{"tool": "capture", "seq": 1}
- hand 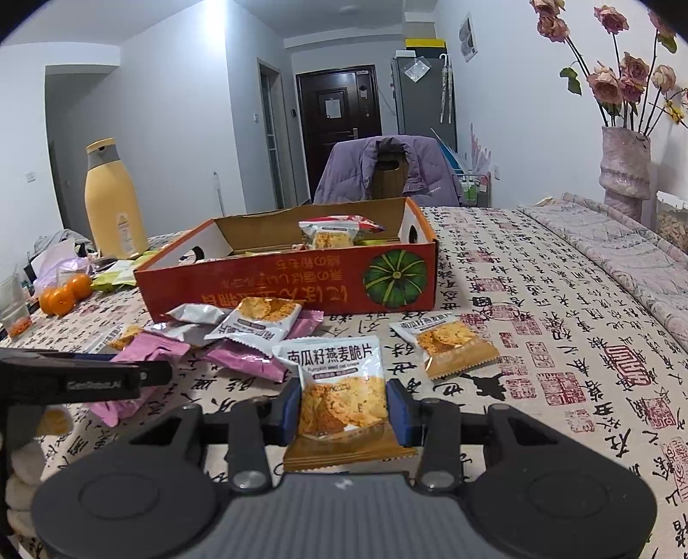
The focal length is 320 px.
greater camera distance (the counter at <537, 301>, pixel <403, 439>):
the counter at <537, 301>
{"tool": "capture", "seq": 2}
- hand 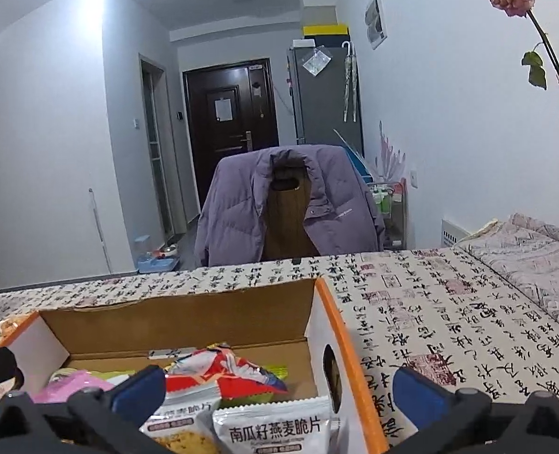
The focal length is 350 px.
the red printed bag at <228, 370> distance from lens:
204 millimeters
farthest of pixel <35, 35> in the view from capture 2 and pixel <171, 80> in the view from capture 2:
pixel <171, 80> in the view from capture 2
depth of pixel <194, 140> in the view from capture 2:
4611 millimeters
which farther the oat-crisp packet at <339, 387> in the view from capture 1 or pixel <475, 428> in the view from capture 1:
the oat-crisp packet at <339, 387> in the view from capture 1
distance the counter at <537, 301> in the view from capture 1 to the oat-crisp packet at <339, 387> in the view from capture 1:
268 millimeters
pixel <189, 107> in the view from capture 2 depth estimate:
4508 millimeters
